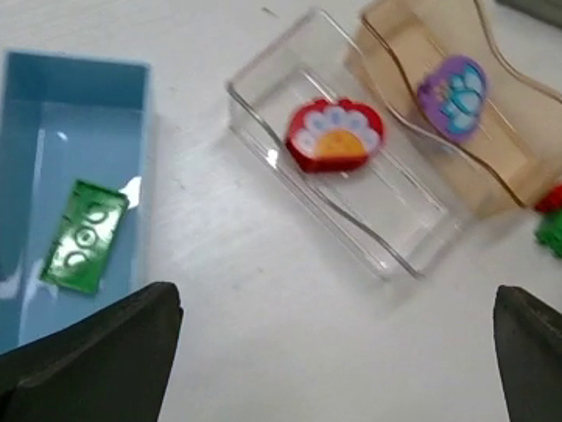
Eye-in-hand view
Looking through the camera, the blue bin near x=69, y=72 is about 35.9 cm away.
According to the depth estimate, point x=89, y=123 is 40.5 cm from the camera.
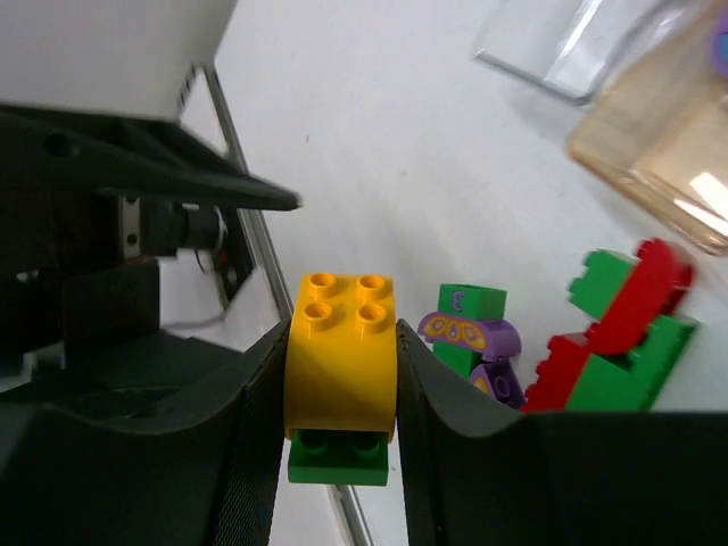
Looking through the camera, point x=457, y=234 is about 33.0 cm away.
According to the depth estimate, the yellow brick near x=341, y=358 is 12.3 cm from the camera.
